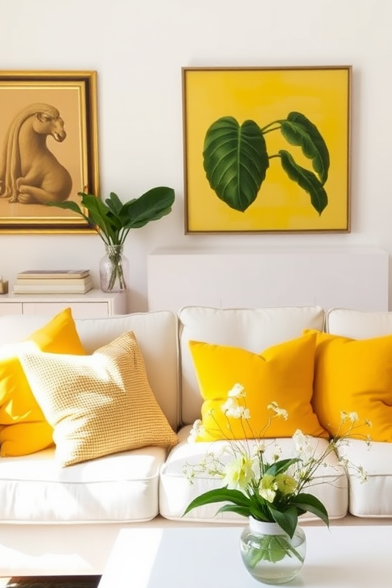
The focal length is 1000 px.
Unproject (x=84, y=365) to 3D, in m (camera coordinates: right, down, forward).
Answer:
(-0.37, 0.24, 3.39)

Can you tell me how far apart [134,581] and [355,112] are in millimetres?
3306

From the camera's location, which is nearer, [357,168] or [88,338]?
[88,338]

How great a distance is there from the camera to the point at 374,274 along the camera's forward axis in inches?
194

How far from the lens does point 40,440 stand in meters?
3.38

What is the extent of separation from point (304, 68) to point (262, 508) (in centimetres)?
323

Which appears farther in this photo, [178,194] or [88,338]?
[178,194]

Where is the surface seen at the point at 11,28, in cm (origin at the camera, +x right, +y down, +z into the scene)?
(-94, -135, 521)

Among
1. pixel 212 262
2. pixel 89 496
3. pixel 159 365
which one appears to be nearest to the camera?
pixel 89 496

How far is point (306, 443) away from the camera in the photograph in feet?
7.82

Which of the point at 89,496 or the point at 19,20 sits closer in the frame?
the point at 89,496

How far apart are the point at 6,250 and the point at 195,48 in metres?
1.45

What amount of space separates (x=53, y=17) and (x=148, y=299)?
152 cm

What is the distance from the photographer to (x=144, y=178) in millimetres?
5265

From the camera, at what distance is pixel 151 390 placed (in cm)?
362

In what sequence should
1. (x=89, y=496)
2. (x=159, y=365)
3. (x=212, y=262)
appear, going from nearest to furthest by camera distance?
(x=89, y=496)
(x=159, y=365)
(x=212, y=262)

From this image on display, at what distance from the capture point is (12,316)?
3.86 m

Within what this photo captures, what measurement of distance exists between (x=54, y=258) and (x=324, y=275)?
1.45 m

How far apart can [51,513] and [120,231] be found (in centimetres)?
228

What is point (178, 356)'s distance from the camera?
12.3 feet

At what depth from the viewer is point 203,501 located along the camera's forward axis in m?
2.36

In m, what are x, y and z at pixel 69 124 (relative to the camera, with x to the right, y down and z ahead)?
(-0.65, -0.88, 5.23)

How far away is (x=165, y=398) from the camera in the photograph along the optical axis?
146 inches
